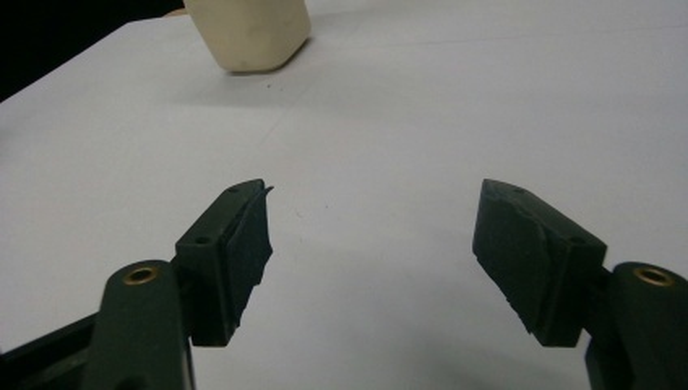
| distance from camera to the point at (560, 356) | 4 inches |
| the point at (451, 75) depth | 9 inches |
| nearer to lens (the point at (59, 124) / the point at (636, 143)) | The point at (636, 143) |
